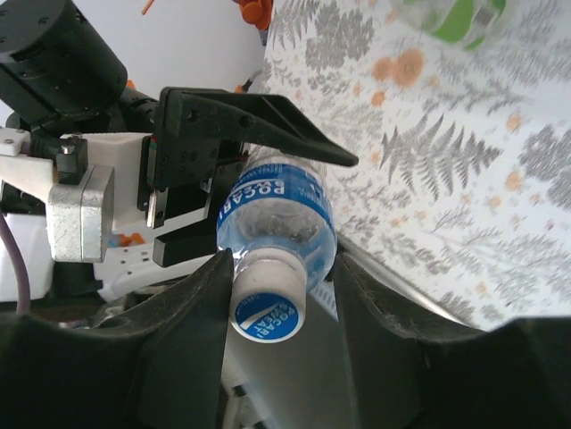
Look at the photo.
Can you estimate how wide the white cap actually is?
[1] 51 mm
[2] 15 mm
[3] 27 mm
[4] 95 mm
[3] 27 mm
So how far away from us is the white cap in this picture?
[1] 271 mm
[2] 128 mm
[2] 128 mm
